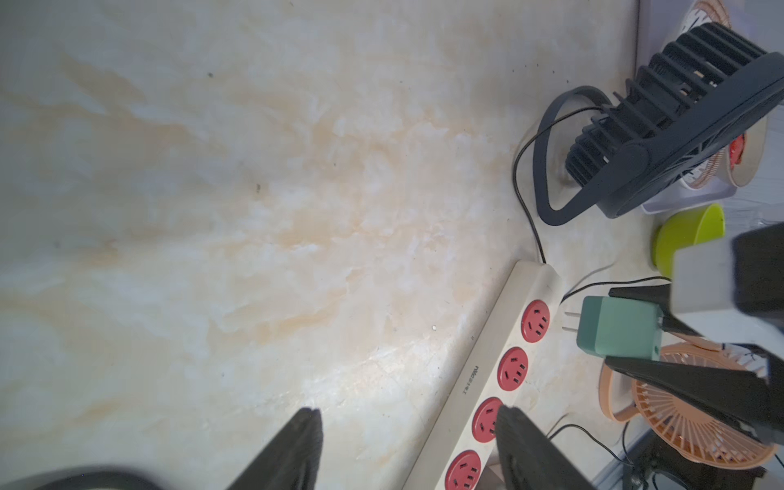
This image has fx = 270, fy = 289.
1. So that the arms' paths don't cross, which object should the right-hand arm in the image handle, the power strip or the dark fan?
Options: the power strip | the dark fan
the dark fan
2. If the power strip stays put and the dark fan is nudged sideways toward it, is the dark fan nudged left or right?
Options: left | right
left
3. After rotating the image 180 degrees, would the power strip be shown higher than the dark fan?
Options: yes | no
yes
